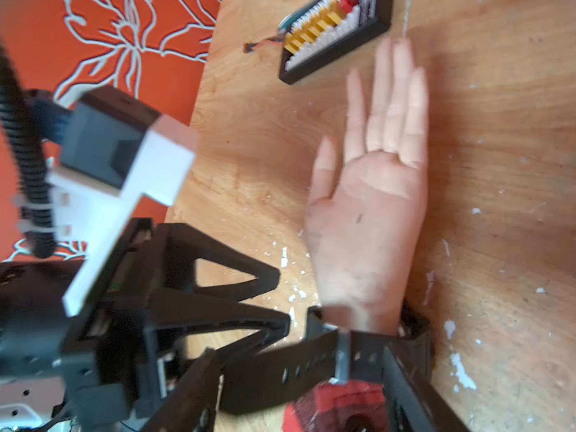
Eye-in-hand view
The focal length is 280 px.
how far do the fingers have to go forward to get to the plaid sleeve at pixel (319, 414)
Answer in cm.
1.5 cm
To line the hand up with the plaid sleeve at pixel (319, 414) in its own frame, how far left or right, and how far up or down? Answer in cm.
right 0.8 cm / down 5.7 cm
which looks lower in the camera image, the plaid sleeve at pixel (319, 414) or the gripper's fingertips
the plaid sleeve at pixel (319, 414)
